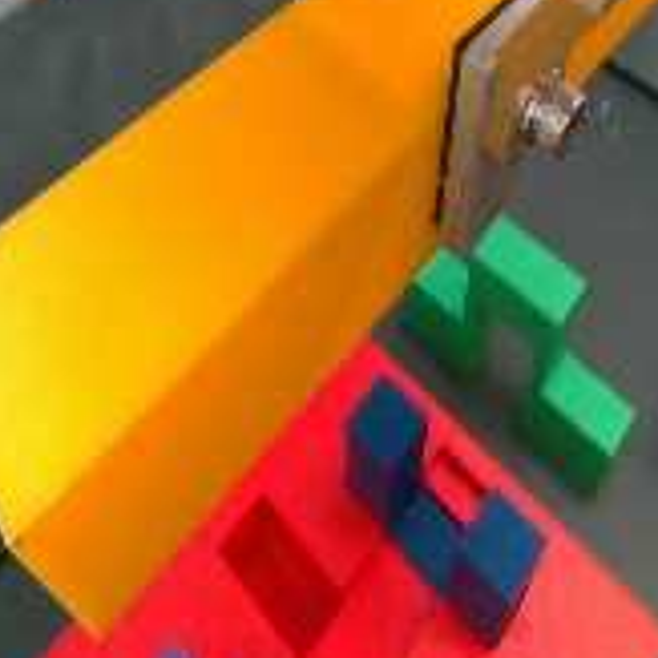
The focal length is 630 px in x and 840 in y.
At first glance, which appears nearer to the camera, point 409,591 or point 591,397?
point 409,591

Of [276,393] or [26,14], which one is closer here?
[276,393]

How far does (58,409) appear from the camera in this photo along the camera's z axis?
99 millimetres

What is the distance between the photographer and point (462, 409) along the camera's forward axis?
438mm

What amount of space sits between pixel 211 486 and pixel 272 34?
73 mm

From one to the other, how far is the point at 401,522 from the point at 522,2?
272 mm

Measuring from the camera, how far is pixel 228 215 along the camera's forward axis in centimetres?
11.5

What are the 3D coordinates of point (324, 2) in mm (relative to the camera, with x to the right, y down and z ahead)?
(-1, -56, 142)

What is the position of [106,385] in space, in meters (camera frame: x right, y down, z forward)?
(-0.034, 0.006, 0.101)

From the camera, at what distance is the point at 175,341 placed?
0.10 m

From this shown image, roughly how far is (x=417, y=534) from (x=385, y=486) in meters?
0.05

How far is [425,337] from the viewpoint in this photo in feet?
1.52

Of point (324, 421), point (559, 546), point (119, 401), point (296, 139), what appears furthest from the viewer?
point (324, 421)

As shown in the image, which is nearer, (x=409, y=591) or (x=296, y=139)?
(x=296, y=139)

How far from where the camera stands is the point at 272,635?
331 mm

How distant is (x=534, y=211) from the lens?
51.1cm

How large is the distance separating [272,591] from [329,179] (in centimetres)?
30.0

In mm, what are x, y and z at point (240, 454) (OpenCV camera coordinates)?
(-18, 18, 129)

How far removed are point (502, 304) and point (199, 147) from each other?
0.28 metres

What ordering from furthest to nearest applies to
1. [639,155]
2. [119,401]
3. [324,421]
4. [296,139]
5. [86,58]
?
[639,155]
[86,58]
[324,421]
[296,139]
[119,401]

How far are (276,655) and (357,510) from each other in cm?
6.9

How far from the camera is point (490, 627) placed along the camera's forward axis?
30.5 cm

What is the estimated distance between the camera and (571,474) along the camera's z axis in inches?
16.16
